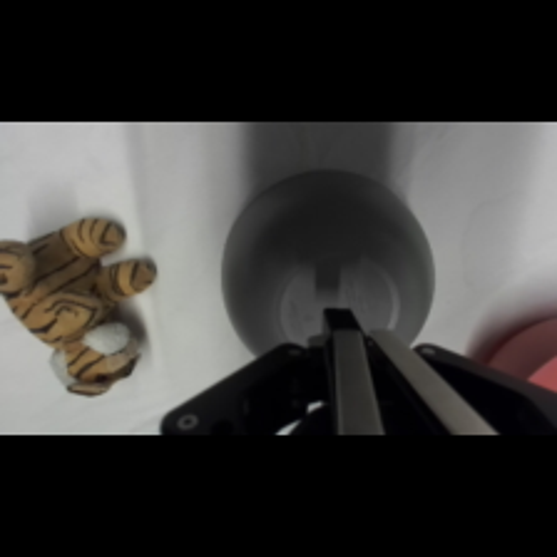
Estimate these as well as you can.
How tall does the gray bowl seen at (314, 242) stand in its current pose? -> 6.4 centimetres.
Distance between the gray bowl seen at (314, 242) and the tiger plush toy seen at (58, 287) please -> 18.3 centimetres.
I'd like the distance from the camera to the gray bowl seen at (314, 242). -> 19.5 centimetres.
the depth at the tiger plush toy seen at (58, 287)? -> 21.4 centimetres.
